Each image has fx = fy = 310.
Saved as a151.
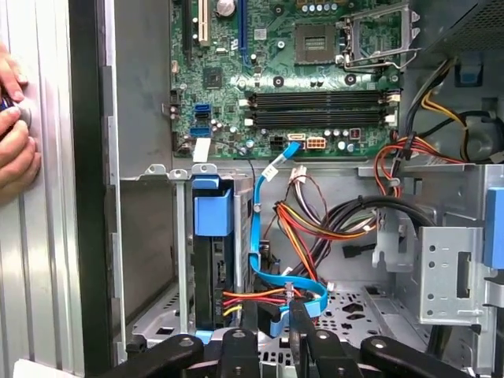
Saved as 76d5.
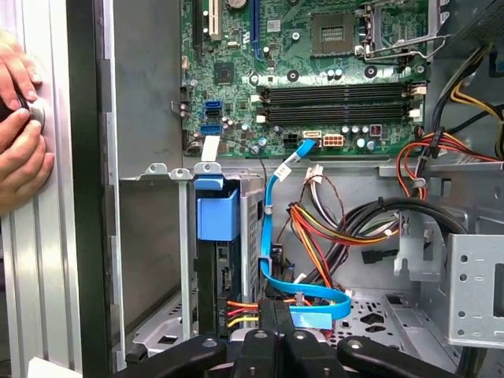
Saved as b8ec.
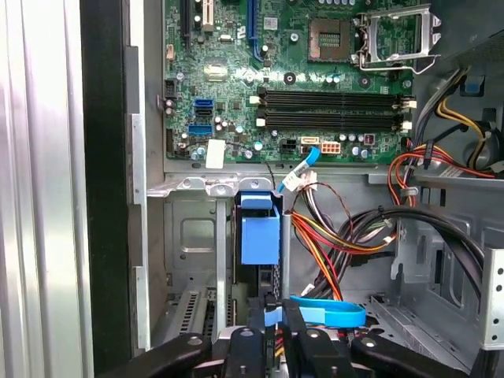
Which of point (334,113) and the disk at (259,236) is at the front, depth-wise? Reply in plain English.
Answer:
In this photo, of point (334,113) and the disk at (259,236), the one closer to the camera is the disk at (259,236).
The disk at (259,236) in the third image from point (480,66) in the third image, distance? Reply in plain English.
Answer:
The actual distance between the disk at (259,236) in the third image and point (480,66) in the third image is close to 285 mm.
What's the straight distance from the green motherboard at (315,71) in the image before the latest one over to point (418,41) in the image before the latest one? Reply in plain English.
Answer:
The 3D distance between the green motherboard at (315,71) in the image before the latest one and point (418,41) in the image before the latest one comes to 91 mm.
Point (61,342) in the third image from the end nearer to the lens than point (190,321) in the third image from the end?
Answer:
no
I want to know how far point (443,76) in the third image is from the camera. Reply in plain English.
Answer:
Relative to the camera, point (443,76) in the third image sits at a depth of 313 mm.
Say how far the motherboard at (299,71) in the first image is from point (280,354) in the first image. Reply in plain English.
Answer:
The segment joining the motherboard at (299,71) in the first image and point (280,354) in the first image has a length of 266 mm.
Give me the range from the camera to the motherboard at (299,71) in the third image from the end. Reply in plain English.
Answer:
The camera is separated from the motherboard at (299,71) in the third image from the end by 326 mm.
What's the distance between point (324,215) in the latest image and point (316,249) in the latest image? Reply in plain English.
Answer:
The distance separating point (324,215) in the latest image and point (316,249) in the latest image is roughly 43 mm.
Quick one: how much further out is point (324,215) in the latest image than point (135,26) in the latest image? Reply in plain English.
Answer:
Compared with point (135,26) in the latest image, point (324,215) in the latest image is farther from the lens by 148 mm.
